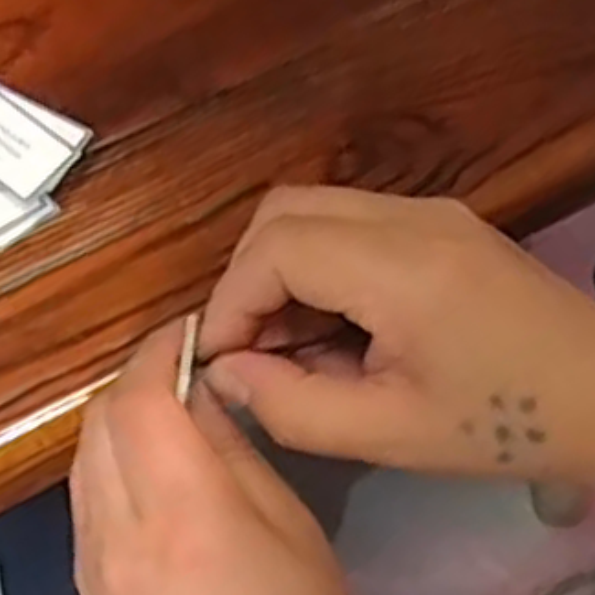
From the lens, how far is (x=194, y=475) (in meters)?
0.289

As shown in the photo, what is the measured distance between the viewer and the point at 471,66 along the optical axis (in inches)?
16.63

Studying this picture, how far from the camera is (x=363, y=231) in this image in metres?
0.285

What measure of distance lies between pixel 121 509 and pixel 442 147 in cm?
18.4

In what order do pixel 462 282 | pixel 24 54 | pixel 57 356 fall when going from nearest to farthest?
pixel 462 282 → pixel 57 356 → pixel 24 54

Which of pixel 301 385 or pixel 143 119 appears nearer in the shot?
pixel 301 385

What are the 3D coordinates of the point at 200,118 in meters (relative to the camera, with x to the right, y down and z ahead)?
(-0.035, -0.064, 0.412)

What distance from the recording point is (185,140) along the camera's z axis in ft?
1.340

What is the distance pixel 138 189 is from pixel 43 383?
7.5 cm

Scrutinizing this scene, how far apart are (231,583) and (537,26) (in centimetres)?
25.0

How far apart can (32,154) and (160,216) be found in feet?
0.155

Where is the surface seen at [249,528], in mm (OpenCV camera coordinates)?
(-12, 58, 289)

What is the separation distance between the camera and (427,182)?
0.405 meters

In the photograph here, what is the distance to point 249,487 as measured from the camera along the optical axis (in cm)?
30.2

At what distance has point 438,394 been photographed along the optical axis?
0.281 m

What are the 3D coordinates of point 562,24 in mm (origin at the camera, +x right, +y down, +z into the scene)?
(101, -104, 431)

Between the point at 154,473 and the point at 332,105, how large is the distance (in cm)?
17.5

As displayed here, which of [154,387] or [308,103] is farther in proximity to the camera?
[308,103]

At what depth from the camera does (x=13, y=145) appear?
15.25 inches

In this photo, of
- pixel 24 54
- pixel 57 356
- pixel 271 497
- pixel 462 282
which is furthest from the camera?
pixel 24 54

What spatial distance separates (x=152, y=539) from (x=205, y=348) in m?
0.051

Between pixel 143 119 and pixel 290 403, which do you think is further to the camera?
pixel 143 119

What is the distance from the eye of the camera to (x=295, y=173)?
0.404 meters
